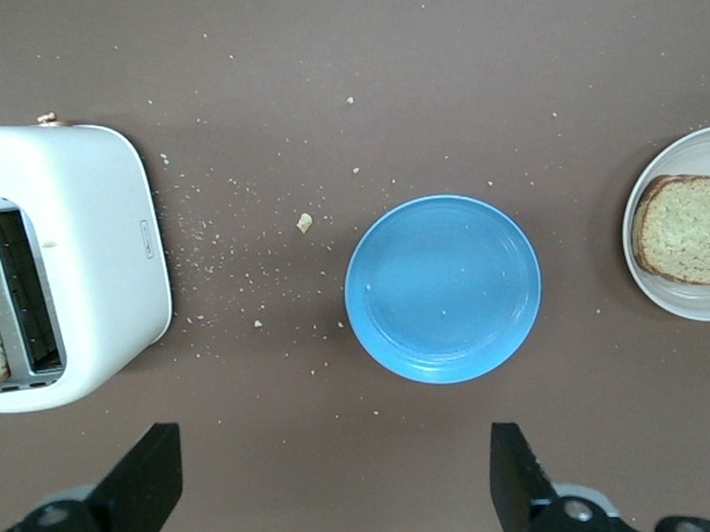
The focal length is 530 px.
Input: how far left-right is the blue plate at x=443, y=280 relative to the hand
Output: 8.4cm right.
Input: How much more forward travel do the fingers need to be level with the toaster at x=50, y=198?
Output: 22.2cm.
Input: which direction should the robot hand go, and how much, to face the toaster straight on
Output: 22.3cm left, then 7.0cm up.
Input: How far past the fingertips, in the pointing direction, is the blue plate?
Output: 38.2cm.
